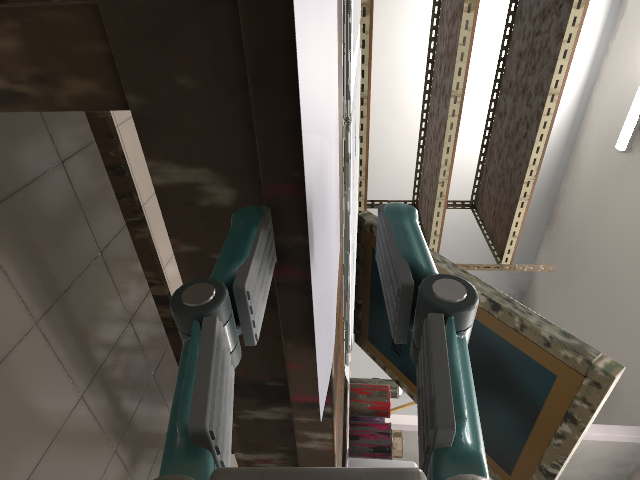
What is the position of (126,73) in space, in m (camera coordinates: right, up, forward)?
(-0.099, 0.085, 0.202)

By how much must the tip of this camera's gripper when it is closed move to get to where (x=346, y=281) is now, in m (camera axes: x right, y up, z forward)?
(0.029, -0.043, 0.325)

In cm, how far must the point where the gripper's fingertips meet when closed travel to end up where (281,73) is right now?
7.1

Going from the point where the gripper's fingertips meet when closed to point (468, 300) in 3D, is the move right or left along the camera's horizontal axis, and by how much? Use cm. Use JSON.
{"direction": "right", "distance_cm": 3.5}

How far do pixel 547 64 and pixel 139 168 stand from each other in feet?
5.295

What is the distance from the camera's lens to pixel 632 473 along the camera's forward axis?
8.761 ft

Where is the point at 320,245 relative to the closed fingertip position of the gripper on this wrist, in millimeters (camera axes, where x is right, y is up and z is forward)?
(-1, 3, 24)

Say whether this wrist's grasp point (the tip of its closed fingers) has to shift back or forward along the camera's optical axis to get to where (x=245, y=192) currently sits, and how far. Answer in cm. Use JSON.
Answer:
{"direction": "forward", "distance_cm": 9.9}

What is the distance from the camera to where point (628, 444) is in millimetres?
2489

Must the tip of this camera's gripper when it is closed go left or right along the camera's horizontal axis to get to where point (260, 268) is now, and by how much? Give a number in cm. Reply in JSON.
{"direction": "left", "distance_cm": 2.0}

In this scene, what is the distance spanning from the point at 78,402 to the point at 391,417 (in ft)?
6.493

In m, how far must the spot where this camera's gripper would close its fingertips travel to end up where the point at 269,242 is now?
0.020

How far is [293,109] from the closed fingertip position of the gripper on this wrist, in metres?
0.061

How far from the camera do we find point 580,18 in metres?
1.317

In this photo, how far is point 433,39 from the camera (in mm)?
1944

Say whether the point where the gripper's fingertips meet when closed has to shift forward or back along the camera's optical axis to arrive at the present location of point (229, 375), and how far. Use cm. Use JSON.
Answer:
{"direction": "back", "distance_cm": 3.5}

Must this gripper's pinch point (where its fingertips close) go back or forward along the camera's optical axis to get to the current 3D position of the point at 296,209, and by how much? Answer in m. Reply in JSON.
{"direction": "forward", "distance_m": 0.045}

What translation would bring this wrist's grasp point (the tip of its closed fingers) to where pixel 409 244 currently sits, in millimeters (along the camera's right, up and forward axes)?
(25, 4, -19)

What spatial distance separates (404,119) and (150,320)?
271.0 cm

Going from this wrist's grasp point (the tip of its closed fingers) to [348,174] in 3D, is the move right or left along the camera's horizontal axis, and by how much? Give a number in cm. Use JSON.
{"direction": "right", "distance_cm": 2.6}
